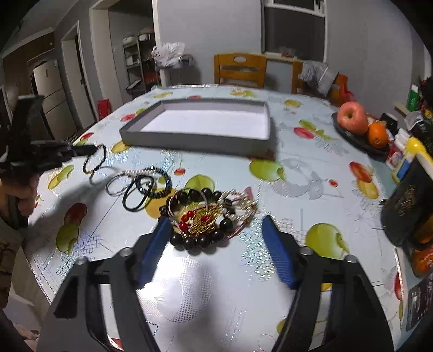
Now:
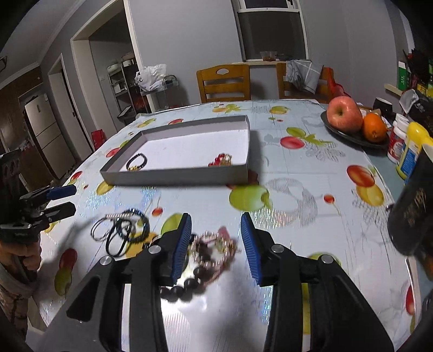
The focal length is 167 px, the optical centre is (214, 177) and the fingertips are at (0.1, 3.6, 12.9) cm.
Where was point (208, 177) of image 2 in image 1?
[230, 147]
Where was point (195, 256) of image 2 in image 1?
[222, 209]
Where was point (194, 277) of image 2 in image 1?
[220, 229]
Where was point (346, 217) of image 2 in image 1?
[346, 200]
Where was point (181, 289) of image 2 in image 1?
[208, 239]
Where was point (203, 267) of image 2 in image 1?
[229, 219]
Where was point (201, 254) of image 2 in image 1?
[227, 208]
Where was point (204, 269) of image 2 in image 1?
[230, 220]
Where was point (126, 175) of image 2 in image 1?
[147, 136]
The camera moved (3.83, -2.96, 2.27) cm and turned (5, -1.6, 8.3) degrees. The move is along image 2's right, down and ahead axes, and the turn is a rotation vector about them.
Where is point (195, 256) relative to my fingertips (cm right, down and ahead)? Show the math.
Same point in image 1: (222, 209)
Lens distortion: small
Corrected for the turn = (222, 209) rotated by (-5, 1.6, -8.3) degrees = (233, 223)
Parallax in x = 233 - 195 = 38 px
Pixels from centre = 233 - 214 = 19 px
Depth = (focal length * move right - pixels from centre * move ahead) / parallax = (167 * 3.83 - 19 * 2.27) / 38 = (639.61 - 43.13) / 38 = 596.48 / 38 = 15.7 cm
Right of the camera ≈ -1.9 cm
Down from the camera ≈ 8.1 cm
From the fingertips = (right, down, depth) - fingertips = (-1.9, 8.1, 15.7) - (0.1, 3.6, 12.9) = (-2.0, 4.5, 2.8) cm
Between the fingers? no
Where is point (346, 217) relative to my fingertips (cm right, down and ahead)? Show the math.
Same point in image 1: (346, 200)
Lens distortion: too large to triangulate
Estimated depth ≈ 15.8 cm
Right of the camera ≈ 16.6 cm
Down from the camera ≈ 5.0 cm
From the fingertips = (right, down, depth) - fingertips = (16.6, 5.0, 15.8) - (0.1, 3.6, 12.9) = (16.5, 1.4, 2.9) cm
Between the fingers? no
